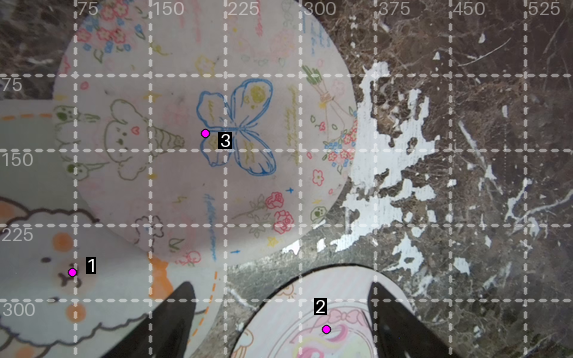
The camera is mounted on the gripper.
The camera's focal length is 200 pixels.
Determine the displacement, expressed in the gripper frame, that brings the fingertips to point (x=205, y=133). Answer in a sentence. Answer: The displacement from the fingertips to point (x=205, y=133) in the end-effector frame is 4.8cm left, 5.5cm up and 6.0cm forward.
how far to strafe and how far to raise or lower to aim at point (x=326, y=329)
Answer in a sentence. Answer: For a straight-on approach to point (x=326, y=329), shift the end effector 3.6cm right and 9.0cm down.
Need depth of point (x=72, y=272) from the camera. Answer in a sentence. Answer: Relative to the camera, point (x=72, y=272) sits at a depth of 11.5cm.
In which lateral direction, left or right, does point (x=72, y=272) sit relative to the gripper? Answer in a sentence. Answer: In the photo, point (x=72, y=272) is found to the left of the gripper.
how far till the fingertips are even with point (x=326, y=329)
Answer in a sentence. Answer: Moving straight along its axis, the tool tip reaches the level of point (x=326, y=329) after 3.2cm.
